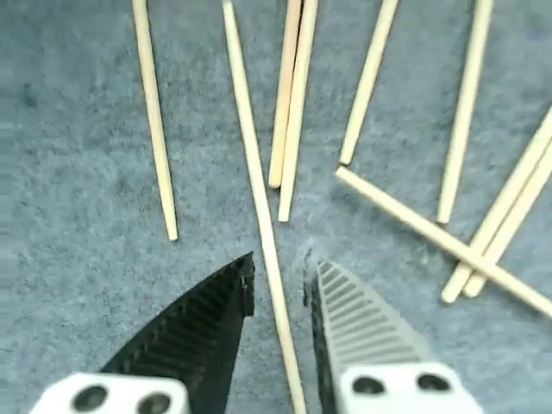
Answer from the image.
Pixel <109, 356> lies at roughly 20 centimeters from the camera.
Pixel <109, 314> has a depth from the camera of 19 centimeters.
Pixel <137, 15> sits 16 centimeters from the camera.
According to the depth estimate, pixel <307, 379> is 18 centimeters from the camera.
